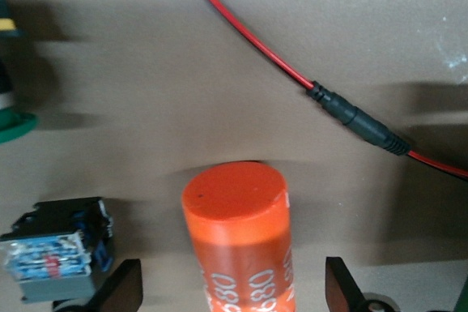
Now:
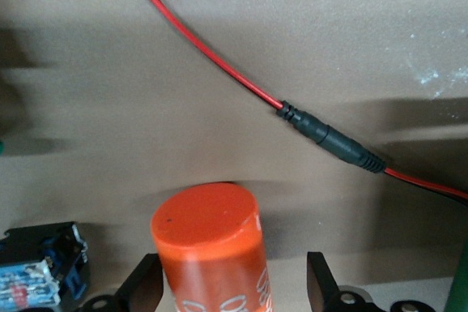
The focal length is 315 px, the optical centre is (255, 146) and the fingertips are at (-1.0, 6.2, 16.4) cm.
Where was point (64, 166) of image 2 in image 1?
[94, 141]
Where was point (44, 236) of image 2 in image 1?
[73, 209]
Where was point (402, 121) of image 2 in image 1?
[427, 104]
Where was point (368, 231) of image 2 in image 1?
[387, 213]
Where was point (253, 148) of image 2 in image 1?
[280, 128]
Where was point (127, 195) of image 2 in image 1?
[155, 172]
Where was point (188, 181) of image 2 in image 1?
[216, 159]
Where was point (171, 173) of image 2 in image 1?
[200, 150]
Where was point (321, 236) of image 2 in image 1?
[341, 217]
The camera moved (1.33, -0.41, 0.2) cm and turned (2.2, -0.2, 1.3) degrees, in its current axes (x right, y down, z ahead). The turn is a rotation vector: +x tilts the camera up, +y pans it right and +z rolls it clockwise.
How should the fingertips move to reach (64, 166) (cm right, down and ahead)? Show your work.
In image 1: (94, 141)
Lens distortion: small
Without the rotation = (94, 141) rotated by (-2.2, 0.2, -1.3) degrees = (95, 157)
Parallax in x = 95 − 64 = 31 px
Pixels from centre = 95 − 255 = -160 px
Depth = (focal length × move right − pixels from centre × move ahead) ÷ parallax = (315 × 1.33 − (-160) × 0.2) ÷ 31 = (418.95 − (-32)) ÷ 31 = 450.95 ÷ 31 = 14.5 cm
Right of the camera = (x − centre x) × depth ÷ focal length = (64 − 255) × 14.5 ÷ 315 = -8.8 cm
Down from the camera = (y − centre y) × depth ÷ focal length = (166 − 146) × 14.5 ÷ 315 = 0.9 cm
From the fingertips = (right, down, depth) − fingertips = (-8.8, 0.9, 14.5) − (-1.0, 6.2, 16.4) = (-7.8, -5.3, -1.9) cm
Between the fingers? no
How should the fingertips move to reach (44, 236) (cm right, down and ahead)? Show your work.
In image 1: (73, 209)
Lens distortion: small
Without the rotation = (73, 209) rotated by (-2.2, 0.2, -1.3) degrees = (75, 226)
Parallax in x = 75 − 44 = 31 px
Pixels from centre = 75 − 255 = -180 px
Depth = (focal length × move right − pixels from centre × move ahead) ÷ parallax = (315 × 1.33 − (-180) × 0.2) ÷ 31 = (418.95 − (-36)) ÷ 31 = 454.95 ÷ 31 = 14.7 cm
Right of the camera = (x − centre x) × depth ÷ focal length = (44 − 255) × 14.7 ÷ 315 = -9.8 cm
Down from the camera = (y − centre y) × depth ÷ focal length = (236 − 146) × 14.7 ÷ 315 = 4.2 cm
From the fingertips = (right, down, depth) − fingertips = (-9.8, 4.2, 14.7) − (-1.0, 6.2, 16.4) = (-8.8, -2.0, -1.7) cm
Between the fingers? no
